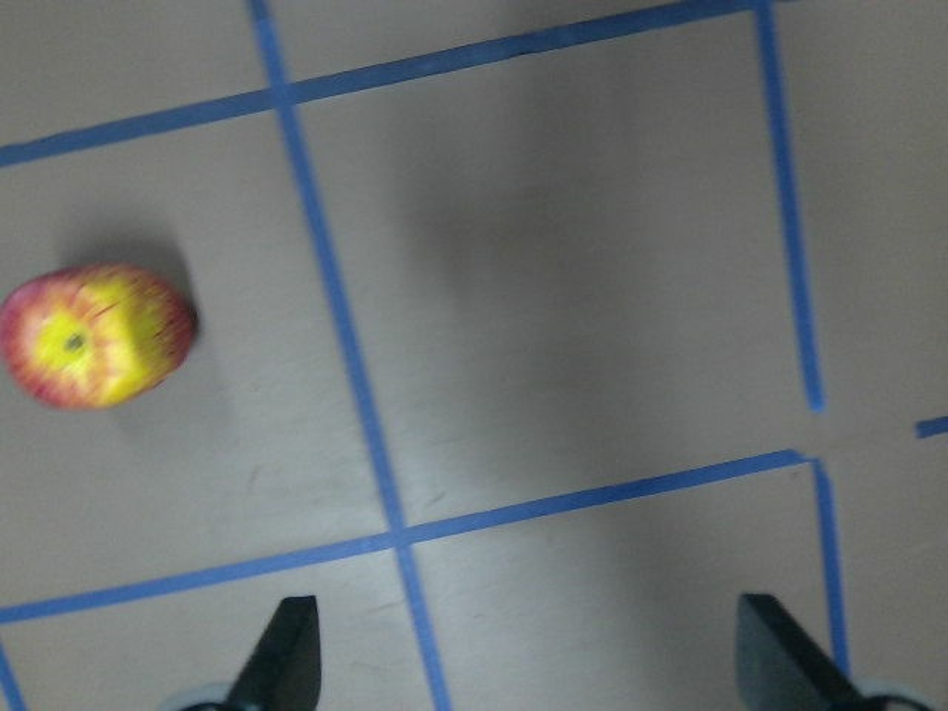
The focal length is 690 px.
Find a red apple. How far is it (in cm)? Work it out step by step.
Location: (94, 334)
Edge pixels: (97, 264), (97, 408)
Size in the image = 408 - 264 = 144 px
True size: about 6.7 cm
Distance from the camera = focal length * true size / size in the image = 690 * 6.7 / 144 = 32.1 cm
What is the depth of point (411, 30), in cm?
33.1
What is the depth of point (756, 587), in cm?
39.8
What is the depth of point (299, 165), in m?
0.341
